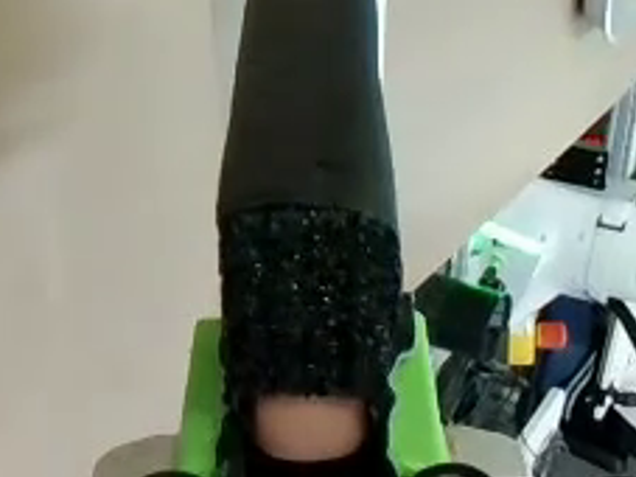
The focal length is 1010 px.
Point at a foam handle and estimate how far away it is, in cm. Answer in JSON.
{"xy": [303, 124], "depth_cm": 11.3}
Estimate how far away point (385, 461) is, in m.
0.11
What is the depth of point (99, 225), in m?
0.36
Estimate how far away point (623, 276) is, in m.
1.08
